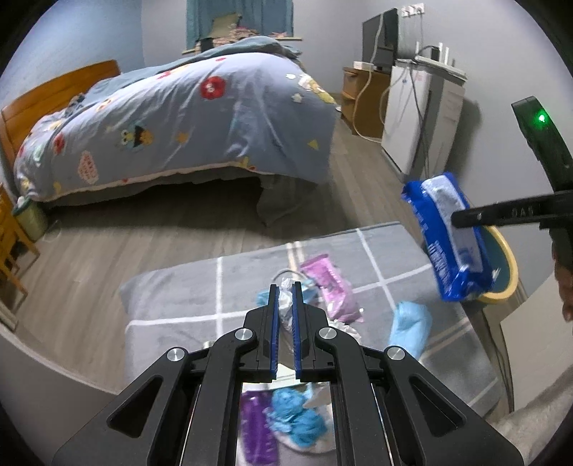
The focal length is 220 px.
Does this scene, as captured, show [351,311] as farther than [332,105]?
No

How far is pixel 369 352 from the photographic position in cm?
6.3

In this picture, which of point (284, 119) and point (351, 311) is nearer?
point (351, 311)

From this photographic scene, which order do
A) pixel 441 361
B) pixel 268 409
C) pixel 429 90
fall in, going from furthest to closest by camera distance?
1. pixel 429 90
2. pixel 441 361
3. pixel 268 409

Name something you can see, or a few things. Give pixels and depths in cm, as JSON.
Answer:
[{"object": "pink wrapper", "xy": [330, 286], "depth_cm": 29.9}, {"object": "wooden cabinet", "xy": [362, 100], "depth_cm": 123.2}, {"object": "grey checked rug", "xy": [178, 301], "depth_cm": 29.5}, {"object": "blue patterned duvet", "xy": [186, 121], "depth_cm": 54.7}, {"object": "purple bottle", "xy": [256, 422], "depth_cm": 16.4}, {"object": "white crumpled tissue", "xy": [285, 308], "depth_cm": 10.4}]

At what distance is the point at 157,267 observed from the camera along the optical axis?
61.8 cm

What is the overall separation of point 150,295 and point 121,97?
76.2cm

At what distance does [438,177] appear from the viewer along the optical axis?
0.196 m

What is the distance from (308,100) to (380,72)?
107.7 centimetres

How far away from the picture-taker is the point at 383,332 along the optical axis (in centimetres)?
26.2

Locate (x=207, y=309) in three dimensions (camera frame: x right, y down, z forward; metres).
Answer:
(-0.114, 0.104, 0.290)

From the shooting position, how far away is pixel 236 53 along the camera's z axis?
0.548 meters

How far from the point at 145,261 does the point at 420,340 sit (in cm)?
76.9

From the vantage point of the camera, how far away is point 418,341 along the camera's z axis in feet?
0.744

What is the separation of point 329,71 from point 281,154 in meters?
2.750

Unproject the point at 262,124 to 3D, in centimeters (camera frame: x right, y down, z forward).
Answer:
(-6.6, -30.1, 53.6)

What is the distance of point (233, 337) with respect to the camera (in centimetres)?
6.8

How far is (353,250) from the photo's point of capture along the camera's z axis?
1.194 feet
